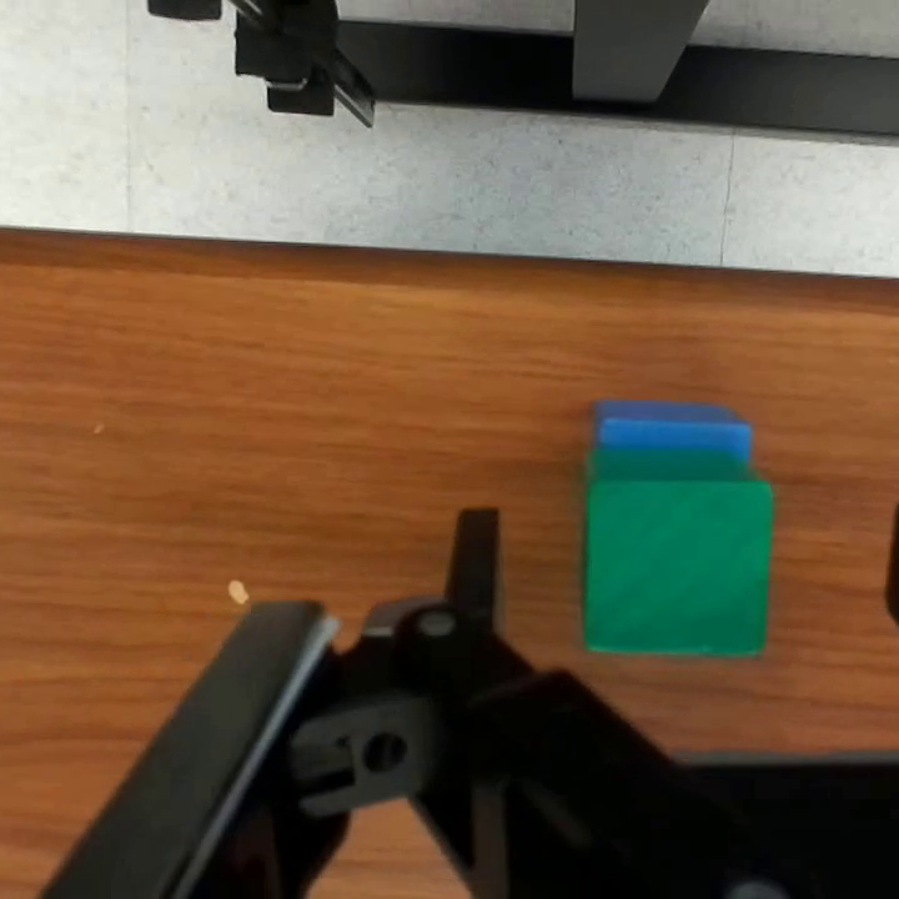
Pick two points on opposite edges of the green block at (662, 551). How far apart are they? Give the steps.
True size ≈ 2.9 cm
Endpoints: (584, 549), (769, 555)
Apparent size = √((769 − 584)² + (555 − 549)²) = 185 px
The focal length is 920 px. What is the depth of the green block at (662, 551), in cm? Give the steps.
Distance = focal length × true size / apparent size = 920 × 2.9 / 185 = 14.4 cm
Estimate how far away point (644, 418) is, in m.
0.18
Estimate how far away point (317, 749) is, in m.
0.10
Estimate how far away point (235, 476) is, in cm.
21.0
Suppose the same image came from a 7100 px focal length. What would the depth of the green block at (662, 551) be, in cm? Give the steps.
Distance = focal length × true size / apparent size = 7100 × 2.9 / 185 = 111.3 cm
